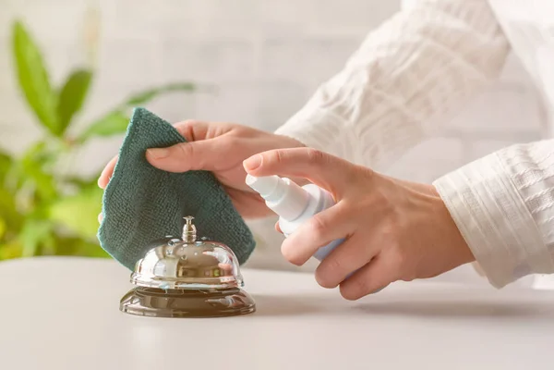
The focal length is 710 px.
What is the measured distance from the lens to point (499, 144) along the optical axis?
147cm

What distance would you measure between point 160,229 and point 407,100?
19.7 inches

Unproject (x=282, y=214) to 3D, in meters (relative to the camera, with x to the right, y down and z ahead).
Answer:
(0.00, 0.03, 0.63)

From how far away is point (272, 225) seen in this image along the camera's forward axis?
44.3 inches

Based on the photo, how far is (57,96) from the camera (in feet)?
5.54

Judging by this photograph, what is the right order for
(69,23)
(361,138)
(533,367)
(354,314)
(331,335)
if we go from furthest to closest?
(69,23) > (361,138) > (354,314) > (331,335) > (533,367)

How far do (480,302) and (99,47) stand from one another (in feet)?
4.48

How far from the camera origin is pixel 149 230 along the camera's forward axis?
74 cm

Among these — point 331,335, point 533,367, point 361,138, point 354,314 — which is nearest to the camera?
point 533,367

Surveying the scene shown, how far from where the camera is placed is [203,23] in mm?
1729

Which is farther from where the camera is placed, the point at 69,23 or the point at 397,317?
the point at 69,23

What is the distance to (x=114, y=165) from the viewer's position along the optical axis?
781 millimetres

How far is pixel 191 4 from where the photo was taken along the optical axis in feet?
5.71

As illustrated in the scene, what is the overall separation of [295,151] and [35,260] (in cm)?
51

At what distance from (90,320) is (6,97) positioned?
62.2 inches

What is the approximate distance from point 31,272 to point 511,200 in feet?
1.84

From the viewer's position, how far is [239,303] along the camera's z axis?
619 millimetres

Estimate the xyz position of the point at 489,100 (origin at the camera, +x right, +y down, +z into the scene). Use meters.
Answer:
(0.44, -0.17, 1.48)

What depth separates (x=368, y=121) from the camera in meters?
1.04

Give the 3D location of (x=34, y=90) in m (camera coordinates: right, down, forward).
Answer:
(-0.59, -0.23, 1.73)

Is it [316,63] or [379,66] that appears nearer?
[379,66]

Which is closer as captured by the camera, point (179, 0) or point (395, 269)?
point (395, 269)

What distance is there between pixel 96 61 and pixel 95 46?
0.12 feet
